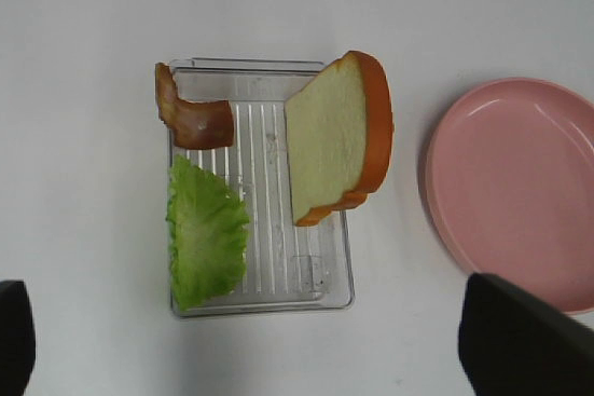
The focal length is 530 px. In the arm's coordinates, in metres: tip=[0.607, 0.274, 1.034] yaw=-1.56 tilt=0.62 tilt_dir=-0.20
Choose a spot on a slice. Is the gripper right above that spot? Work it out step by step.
Slice: at (339, 117)
Spot straight below the gripper: (182, 309)
Gap right in the image ≈ 0.098 m
Gap up in the image ≈ 0.129 m
Image right, in the arm's axes = (cos(yaw), sin(yaw)) = (cos(-1.56), sin(-1.56)) = (0.011, -1.000)
Image up, in the arm's axes = (-sin(yaw), cos(yaw)) = (1.000, 0.011)
Move = gap right × image right + gap up × image up = 0.098 × (0.011, -1.000) + 0.129 × (1.000, 0.011) = (0.130, -0.097) m
Target = tip + move = (0.607, 0.274) + (0.130, -0.097) = (0.737, 0.177) m
Distance to move = √(0.130² + (-0.097)²) = 0.162 m
Lined up (within 0.02 m)? 0.162 ≥ 0.02, so no
